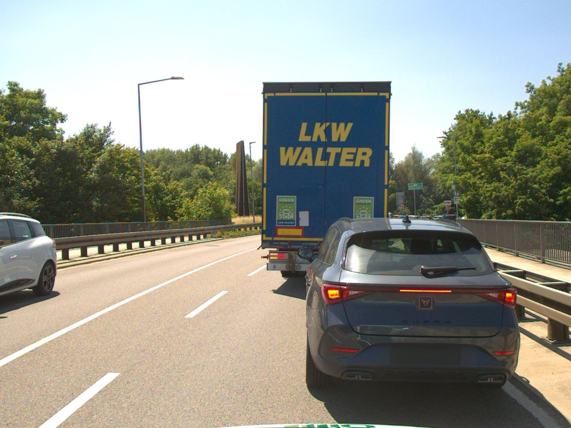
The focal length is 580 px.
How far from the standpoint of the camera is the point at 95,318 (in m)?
8.38

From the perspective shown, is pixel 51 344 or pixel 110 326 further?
pixel 110 326

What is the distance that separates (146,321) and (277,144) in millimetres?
4777

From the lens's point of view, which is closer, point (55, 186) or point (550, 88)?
point (55, 186)

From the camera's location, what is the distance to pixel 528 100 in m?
65.9

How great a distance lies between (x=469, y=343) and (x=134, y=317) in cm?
566

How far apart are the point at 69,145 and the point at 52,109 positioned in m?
6.04

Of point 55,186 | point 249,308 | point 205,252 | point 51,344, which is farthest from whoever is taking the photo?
point 55,186

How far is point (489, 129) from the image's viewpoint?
57.3 m

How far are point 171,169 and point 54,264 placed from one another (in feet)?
126

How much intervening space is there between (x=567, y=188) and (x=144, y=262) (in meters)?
34.2

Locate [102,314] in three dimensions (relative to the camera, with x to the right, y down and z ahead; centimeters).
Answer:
(-278, 145, 884)

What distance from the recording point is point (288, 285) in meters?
12.3

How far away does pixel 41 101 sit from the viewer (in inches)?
1345

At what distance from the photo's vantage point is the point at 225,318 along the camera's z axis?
8.49 metres

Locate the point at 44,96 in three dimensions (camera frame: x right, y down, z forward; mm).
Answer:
(-14511, -6726, 35029)

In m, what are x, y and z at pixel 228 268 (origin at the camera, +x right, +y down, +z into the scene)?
(-1.59, 1.45, 16.19)

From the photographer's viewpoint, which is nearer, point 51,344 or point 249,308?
point 51,344

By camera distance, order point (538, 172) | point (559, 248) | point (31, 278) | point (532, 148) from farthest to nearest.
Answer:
point (532, 148)
point (538, 172)
point (559, 248)
point (31, 278)

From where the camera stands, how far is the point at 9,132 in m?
32.3

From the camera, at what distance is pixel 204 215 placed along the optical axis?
43.9m

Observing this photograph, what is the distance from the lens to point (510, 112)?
183 feet

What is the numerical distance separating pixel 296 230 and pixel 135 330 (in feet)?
15.5
